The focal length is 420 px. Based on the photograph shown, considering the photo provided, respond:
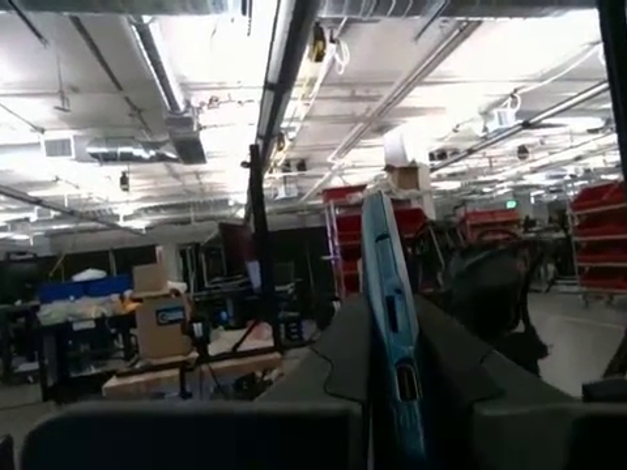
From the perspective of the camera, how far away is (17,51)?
3.380 m

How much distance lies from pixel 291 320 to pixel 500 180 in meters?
3.800

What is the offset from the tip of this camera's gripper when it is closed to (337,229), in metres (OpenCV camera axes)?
(0.232, -0.080, 4.172)

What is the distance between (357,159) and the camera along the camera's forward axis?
518.3cm

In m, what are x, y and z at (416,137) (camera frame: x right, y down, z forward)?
(1.238, -1.172, 5.025)

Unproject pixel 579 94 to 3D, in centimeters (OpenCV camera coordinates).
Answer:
(294.7, -156.1, 446.7)

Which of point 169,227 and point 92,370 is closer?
point 92,370

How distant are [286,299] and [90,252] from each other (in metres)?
3.118

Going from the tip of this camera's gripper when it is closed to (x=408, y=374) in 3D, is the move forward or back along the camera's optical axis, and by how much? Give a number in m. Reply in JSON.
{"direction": "back", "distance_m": 0.031}

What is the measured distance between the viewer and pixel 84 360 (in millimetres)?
3916

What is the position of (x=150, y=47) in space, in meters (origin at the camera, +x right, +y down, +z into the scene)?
(-1.162, -1.346, 3.115)

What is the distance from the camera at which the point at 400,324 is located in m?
0.082

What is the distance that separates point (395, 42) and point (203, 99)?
1815 millimetres

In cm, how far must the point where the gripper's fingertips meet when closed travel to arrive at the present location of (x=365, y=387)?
4.9

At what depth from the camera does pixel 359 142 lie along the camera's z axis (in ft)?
17.248

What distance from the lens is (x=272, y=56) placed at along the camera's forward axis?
2.523 meters

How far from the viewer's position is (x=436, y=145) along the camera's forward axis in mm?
5136

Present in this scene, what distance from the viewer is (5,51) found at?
3372 mm

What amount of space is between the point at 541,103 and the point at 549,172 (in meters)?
0.924

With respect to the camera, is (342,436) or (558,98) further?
(558,98)

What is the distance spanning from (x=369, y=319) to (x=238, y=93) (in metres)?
4.198

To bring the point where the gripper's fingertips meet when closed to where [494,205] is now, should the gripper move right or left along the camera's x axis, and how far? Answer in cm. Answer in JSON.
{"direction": "right", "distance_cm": 227.8}

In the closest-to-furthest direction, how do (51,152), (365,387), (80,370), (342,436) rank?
(342,436) < (365,387) < (80,370) < (51,152)

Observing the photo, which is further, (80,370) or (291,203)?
(291,203)

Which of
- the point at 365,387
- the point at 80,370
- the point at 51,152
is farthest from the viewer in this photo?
the point at 51,152

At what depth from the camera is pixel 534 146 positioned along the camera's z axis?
5.053m

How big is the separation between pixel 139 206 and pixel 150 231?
1.020 ft
